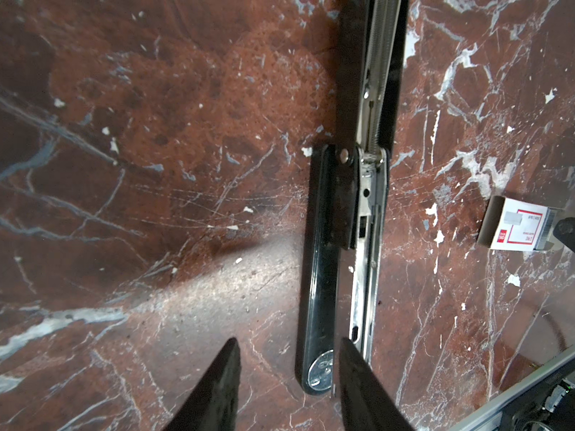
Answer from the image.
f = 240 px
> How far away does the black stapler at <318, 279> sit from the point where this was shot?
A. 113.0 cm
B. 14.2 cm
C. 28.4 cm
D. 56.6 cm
B
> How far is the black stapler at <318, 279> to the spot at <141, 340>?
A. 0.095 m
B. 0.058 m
A
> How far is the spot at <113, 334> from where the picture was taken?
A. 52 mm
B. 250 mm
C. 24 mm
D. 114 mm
D
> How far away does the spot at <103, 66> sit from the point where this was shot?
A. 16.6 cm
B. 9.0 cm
B
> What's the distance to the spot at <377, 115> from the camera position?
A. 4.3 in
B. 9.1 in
A
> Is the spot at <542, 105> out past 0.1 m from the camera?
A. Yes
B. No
A
